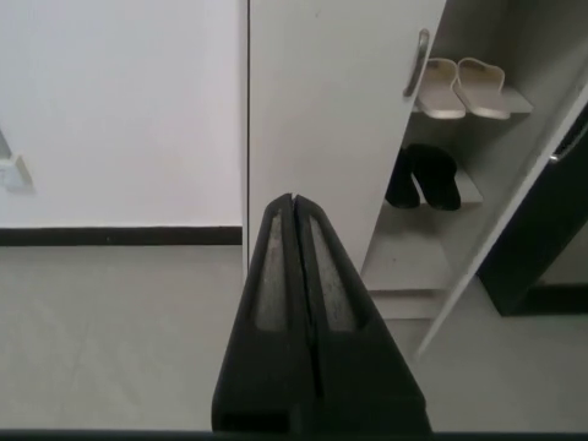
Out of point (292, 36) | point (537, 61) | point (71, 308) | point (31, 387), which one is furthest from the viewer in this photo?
point (71, 308)

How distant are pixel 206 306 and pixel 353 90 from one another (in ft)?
2.494

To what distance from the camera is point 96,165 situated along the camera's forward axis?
104.8cm

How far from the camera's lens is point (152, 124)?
38.62 inches

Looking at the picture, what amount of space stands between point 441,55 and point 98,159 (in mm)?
895

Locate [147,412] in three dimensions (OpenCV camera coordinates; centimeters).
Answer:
(-35.6, 46.6, 93.6)

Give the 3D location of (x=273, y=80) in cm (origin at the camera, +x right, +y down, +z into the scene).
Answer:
(-3.2, -21.2, 60.7)

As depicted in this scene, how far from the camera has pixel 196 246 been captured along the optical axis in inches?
50.26

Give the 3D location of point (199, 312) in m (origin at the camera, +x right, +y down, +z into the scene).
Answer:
(-0.273, 0.265, 1.125)

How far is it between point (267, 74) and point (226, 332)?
2.437 ft

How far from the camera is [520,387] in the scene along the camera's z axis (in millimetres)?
1083

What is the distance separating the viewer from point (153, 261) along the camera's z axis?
4.018ft

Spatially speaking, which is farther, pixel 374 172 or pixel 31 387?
pixel 31 387

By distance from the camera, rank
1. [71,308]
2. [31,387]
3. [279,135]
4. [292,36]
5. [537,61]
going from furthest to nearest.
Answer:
1. [71,308]
2. [31,387]
3. [537,61]
4. [279,135]
5. [292,36]

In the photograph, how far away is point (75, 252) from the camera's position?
1216mm

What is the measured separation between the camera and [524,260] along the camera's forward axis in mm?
1114

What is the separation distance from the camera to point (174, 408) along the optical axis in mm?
948

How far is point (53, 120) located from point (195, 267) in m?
0.563

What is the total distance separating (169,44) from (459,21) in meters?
0.637

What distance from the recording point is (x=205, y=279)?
1.201 m

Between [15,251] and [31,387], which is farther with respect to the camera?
[15,251]

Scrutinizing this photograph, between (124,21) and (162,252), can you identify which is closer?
(124,21)

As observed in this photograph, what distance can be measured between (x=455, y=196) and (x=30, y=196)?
3.743 feet
